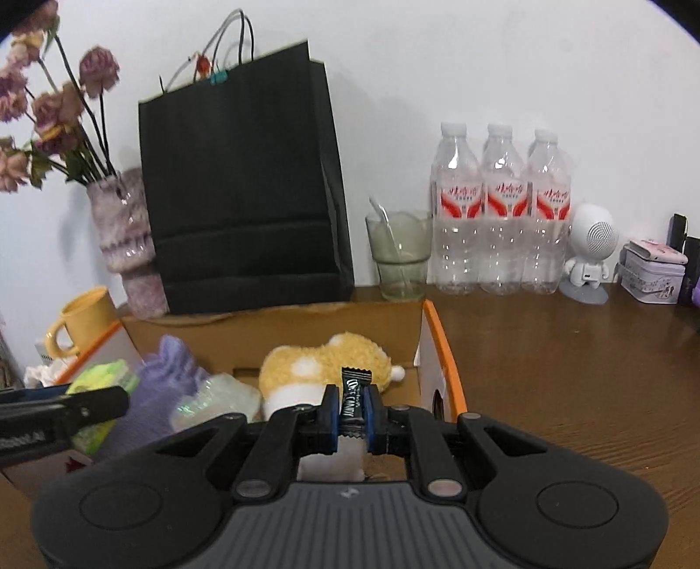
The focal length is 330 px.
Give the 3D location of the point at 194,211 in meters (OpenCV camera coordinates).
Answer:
(-0.193, -0.129, 0.355)

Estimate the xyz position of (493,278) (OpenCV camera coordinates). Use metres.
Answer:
(0.194, -0.051, 0.414)

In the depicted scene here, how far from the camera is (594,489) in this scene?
0.04 metres

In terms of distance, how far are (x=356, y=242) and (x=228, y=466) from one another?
41.7 centimetres

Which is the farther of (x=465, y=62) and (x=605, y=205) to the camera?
(x=605, y=205)

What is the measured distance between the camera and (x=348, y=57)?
332 millimetres

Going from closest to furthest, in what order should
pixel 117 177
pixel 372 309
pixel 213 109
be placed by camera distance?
1. pixel 372 309
2. pixel 213 109
3. pixel 117 177

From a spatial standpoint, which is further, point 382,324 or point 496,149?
point 496,149

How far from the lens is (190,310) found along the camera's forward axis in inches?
16.45

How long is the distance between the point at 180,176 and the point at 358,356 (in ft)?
1.02

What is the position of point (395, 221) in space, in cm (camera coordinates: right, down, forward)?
(5.9, -12.6, 41.9)

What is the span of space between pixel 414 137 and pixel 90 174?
471 millimetres

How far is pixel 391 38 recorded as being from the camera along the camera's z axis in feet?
1.02

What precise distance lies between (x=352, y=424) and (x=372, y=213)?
364 millimetres

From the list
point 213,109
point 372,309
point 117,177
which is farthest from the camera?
point 117,177

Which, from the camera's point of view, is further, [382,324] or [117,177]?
[117,177]

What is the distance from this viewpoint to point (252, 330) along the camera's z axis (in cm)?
29.1

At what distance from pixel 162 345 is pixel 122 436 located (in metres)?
0.09

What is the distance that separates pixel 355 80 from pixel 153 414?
17.35 inches

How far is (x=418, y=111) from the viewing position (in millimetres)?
360

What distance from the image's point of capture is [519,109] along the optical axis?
1.079ft

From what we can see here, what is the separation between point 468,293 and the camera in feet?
1.39

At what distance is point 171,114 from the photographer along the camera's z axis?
30.1 centimetres
